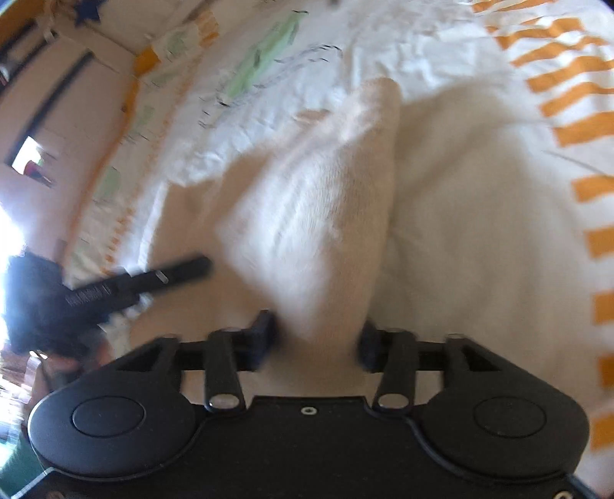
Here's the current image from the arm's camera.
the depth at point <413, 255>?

15.4 centimeters

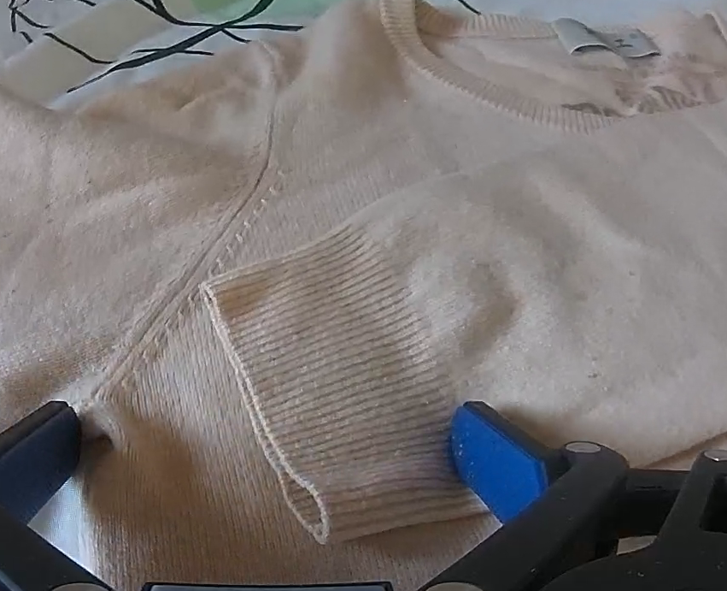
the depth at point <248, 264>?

15.9 centimeters

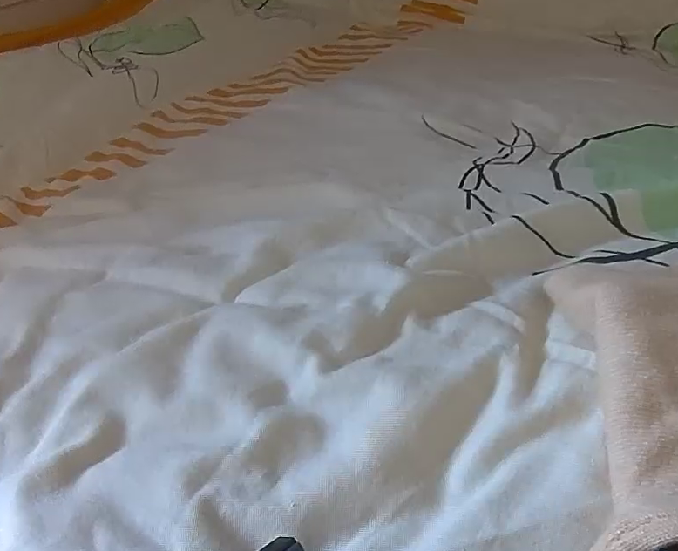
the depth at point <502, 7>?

87.6 centimeters

